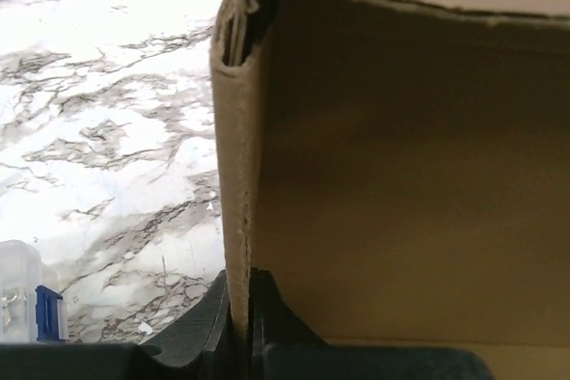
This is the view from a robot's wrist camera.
Does hugging the left side of the frame give less or more clearance from the box located at (7, 301) than hugging the right side?
1: more 2: less
Answer: 2
Hand placement for shoving the blue latch located at (47, 299) away from the gripper: left or right side of it, from the camera's view?
1: left 2: right
Answer: 2
